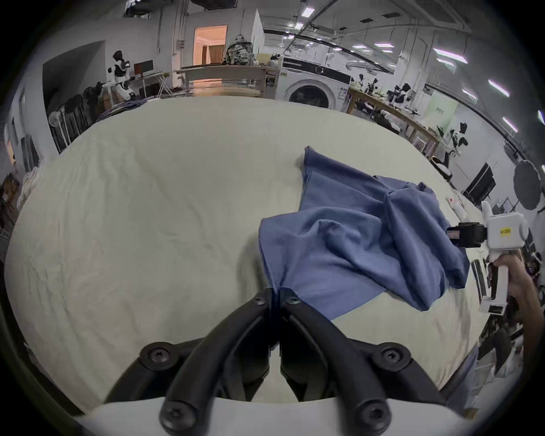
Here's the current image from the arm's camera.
Please report the distance between the lens and point 152,250. Round it.
Answer:
~0.16 m
Compared with point 312,184, is point 359,143 closer to the camera? Return a boolean.
Answer:
False
What depth would a depth sensor at the camera report for point 150,150? Round it.
Answer:
~0.26 m
What's the depth to point 299,136? Round it.
Answer:
~0.39 m
Which one is more distant from the lens: point 151,228 or point 329,108?
Answer:
Point 329,108
